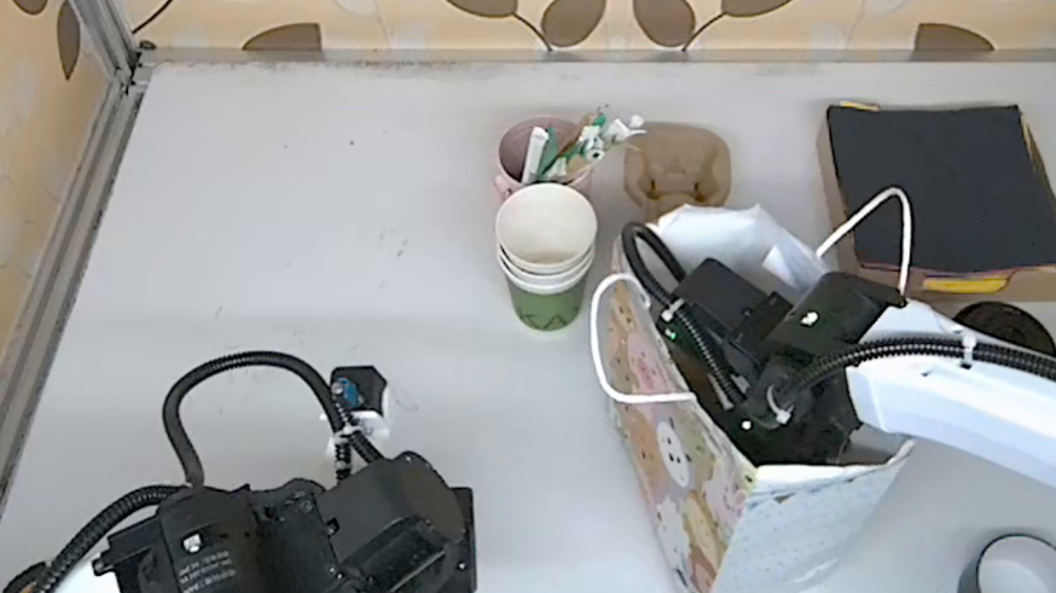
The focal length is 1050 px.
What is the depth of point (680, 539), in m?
0.780
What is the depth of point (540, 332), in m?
0.982
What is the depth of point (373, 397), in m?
0.668
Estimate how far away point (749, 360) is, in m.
0.655
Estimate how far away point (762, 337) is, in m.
0.666
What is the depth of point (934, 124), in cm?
108.8
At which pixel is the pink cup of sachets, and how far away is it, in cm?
(531, 148), 90.0 cm
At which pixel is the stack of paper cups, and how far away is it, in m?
(544, 239), 0.967 m
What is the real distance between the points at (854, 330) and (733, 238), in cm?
20.4
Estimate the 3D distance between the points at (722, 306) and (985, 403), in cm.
18.6
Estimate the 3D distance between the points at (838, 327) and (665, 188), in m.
0.489
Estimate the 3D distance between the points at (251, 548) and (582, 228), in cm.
44.8
